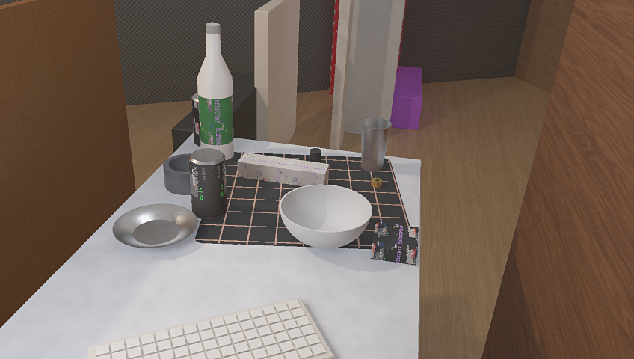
Query: Checking: how far is the point at 214,51 from my camera right now in millimetres? Use a full sentence.
Result: The point at 214,51 is at a depth of 1151 millimetres.
Query: Checking: how far is the cylinder located at 315,155 from my camera right now in millimetres? Use a full sentence.
Result: The cylinder located at 315,155 is at a depth of 1226 millimetres.
Query: Checking: how far is the plate located at 155,226 from my camera right now in millimetres? Use a full sentence.
Result: The plate located at 155,226 is at a depth of 990 millimetres.
